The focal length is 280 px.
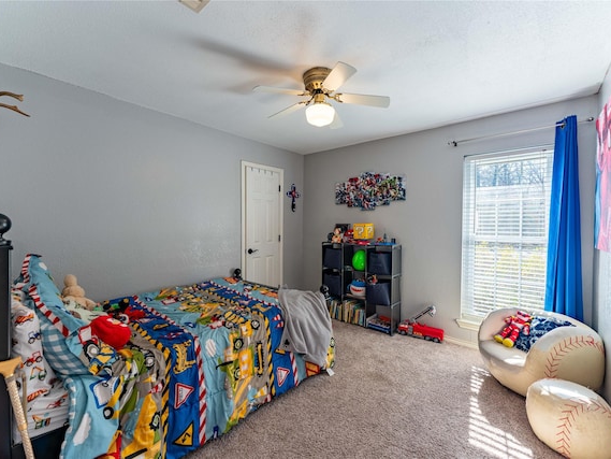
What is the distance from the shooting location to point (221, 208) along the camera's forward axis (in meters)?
3.48

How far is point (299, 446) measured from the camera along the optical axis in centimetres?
173

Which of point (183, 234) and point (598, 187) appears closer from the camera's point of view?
point (598, 187)

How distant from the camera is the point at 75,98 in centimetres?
236

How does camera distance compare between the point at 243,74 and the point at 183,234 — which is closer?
the point at 243,74

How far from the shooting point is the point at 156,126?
287 centimetres

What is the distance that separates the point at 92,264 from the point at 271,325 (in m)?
1.66

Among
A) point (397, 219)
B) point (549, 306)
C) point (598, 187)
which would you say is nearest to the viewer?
point (598, 187)

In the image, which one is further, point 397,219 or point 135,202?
point 397,219

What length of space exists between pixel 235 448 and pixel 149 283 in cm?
181

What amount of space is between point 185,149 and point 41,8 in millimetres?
1639

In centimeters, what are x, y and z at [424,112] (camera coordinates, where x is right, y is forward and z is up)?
(121, 281, 119)

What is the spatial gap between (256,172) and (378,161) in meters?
1.67

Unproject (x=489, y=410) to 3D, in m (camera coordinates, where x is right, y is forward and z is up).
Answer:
(1.34, 2.02, -1.32)

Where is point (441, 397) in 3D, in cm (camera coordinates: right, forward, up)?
(108, 219, -132)

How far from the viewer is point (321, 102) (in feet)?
6.57

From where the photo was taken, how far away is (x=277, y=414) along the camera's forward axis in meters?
2.03

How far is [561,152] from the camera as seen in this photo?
2.42m

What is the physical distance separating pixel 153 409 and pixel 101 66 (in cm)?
229

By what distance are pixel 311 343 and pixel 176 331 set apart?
3.53 feet

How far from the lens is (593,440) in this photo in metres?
1.48

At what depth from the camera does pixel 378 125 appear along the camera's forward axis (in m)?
3.20

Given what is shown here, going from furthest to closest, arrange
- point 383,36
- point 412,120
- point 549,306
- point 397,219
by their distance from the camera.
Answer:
1. point 397,219
2. point 412,120
3. point 549,306
4. point 383,36
